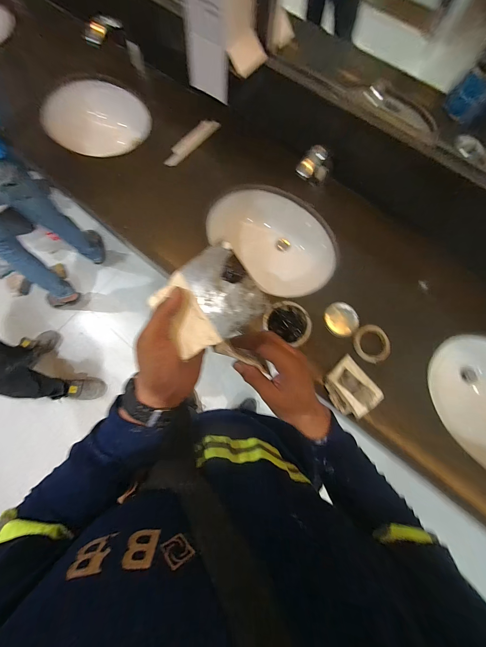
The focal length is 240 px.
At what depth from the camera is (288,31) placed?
2.095 ft

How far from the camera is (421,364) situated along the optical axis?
675 millimetres

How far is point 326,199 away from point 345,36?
5.501 ft

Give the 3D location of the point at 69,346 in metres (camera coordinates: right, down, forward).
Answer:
(-1.109, 0.149, 1.570)

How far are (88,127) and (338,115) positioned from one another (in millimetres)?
1014

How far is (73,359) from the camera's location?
5.186ft

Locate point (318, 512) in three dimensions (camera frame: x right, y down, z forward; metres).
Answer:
(0.107, 0.268, 0.347)

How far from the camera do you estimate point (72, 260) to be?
1.761 meters

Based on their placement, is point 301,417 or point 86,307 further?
point 86,307

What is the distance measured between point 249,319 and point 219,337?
0.036 m

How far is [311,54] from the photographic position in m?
1.721

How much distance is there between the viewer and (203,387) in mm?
1412

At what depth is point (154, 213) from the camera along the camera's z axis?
2.885 ft

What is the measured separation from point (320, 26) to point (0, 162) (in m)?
2.051

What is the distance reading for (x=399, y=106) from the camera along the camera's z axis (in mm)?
943

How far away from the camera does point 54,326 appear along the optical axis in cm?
149.7

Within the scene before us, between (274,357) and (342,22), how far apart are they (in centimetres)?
235.2

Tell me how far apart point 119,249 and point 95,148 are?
0.659m

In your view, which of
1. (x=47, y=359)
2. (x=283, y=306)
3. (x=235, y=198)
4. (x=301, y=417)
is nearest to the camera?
(x=301, y=417)

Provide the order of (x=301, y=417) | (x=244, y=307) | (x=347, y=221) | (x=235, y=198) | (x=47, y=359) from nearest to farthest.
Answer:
(x=244, y=307) → (x=301, y=417) → (x=347, y=221) → (x=235, y=198) → (x=47, y=359)

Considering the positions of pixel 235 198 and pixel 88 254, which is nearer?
pixel 235 198

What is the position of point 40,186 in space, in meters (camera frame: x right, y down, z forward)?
(-0.937, -0.632, 1.131)

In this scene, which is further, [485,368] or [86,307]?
[86,307]
